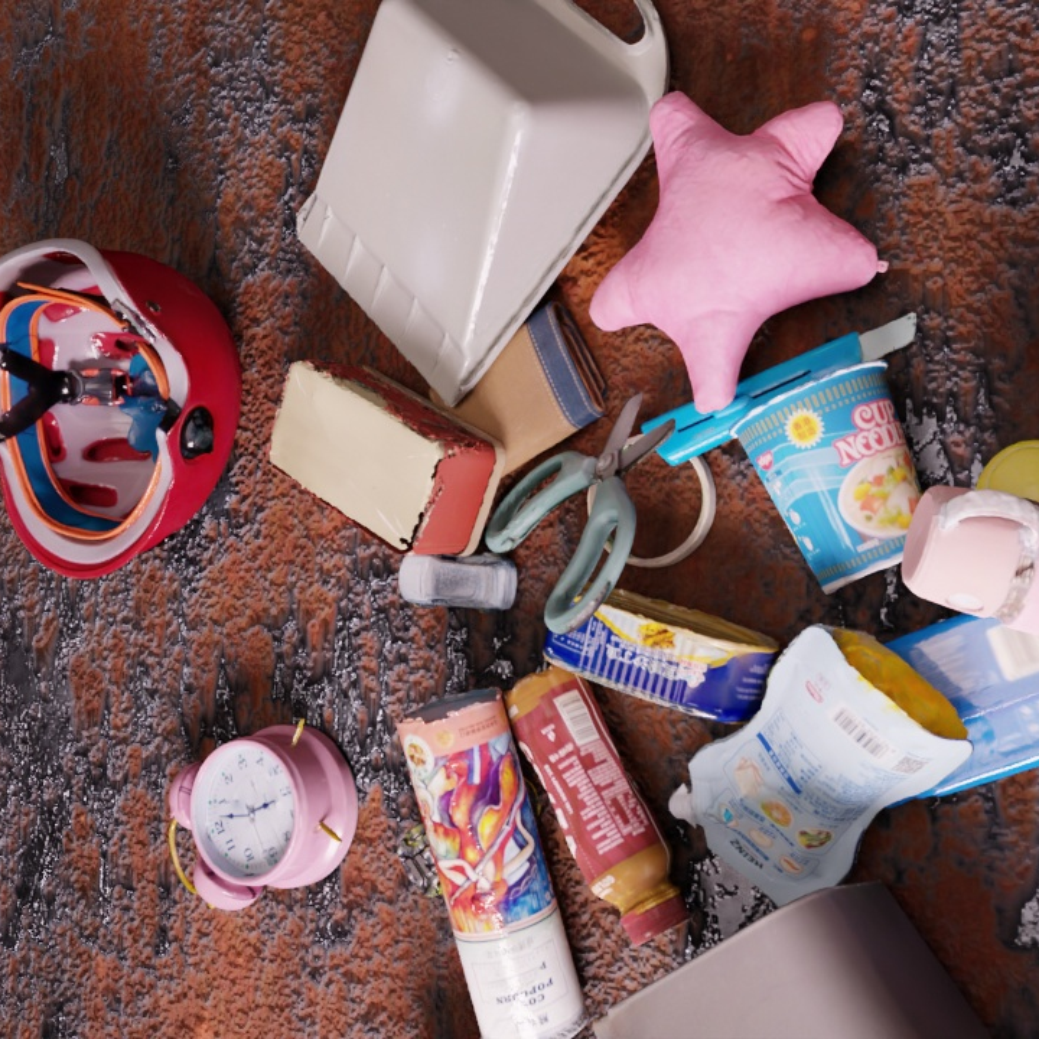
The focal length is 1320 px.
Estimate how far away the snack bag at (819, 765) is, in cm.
74.1
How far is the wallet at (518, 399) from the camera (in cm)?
89.1
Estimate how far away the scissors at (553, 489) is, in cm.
81.8
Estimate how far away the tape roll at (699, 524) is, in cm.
84.8
